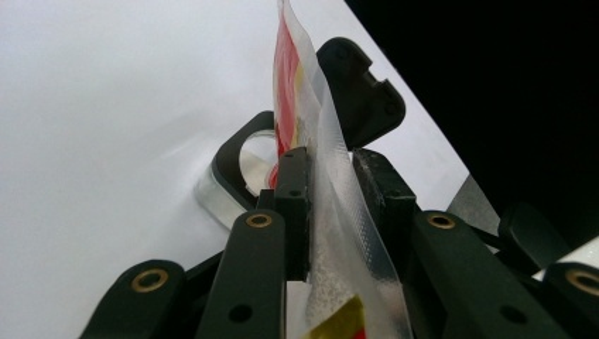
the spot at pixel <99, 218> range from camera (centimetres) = 23
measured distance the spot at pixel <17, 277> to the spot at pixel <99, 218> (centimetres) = 6
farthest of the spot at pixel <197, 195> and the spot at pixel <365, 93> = spot at pixel <197, 195>
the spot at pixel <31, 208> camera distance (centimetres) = 22
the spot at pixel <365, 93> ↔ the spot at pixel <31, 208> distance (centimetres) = 25
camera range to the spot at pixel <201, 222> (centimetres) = 27
